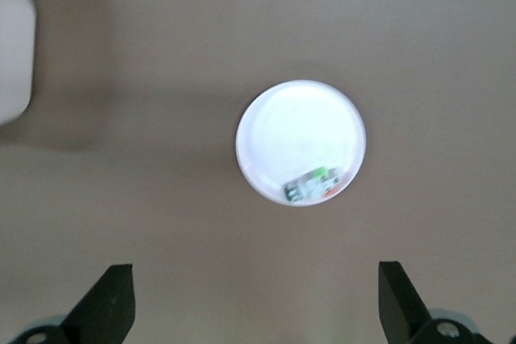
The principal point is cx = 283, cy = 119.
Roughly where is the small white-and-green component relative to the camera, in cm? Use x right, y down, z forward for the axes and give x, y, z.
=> (4.2, 8.5, 60.3)
